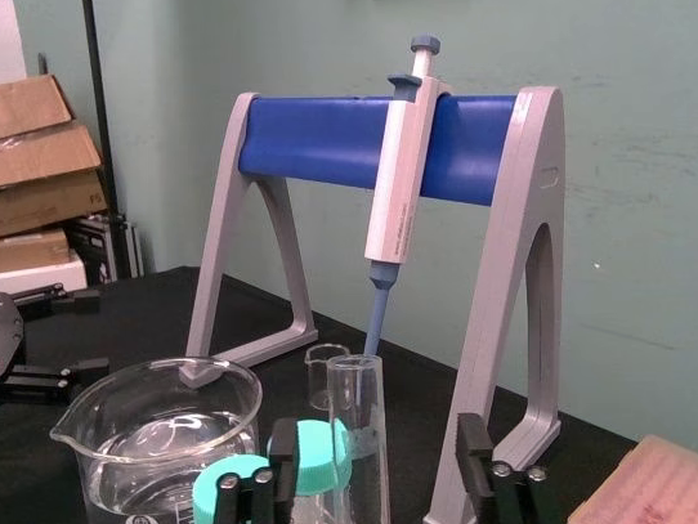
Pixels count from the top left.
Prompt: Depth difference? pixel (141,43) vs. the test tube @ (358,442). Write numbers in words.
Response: One hundred twenty-eight centimetres.

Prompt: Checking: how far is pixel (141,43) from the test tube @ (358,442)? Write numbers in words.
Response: One hundred fifty-seven centimetres.

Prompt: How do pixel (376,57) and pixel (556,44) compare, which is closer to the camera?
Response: Pixel (556,44).

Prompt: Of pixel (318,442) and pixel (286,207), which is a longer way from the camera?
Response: Pixel (286,207).

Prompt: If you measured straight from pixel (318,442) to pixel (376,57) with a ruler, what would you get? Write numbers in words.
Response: Seventy-seven centimetres.

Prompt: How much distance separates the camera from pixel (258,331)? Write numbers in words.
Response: Sixty-three centimetres.

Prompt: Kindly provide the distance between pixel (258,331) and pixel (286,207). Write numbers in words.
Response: Eighteen centimetres.

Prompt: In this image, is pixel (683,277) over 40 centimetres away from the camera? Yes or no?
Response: Yes.

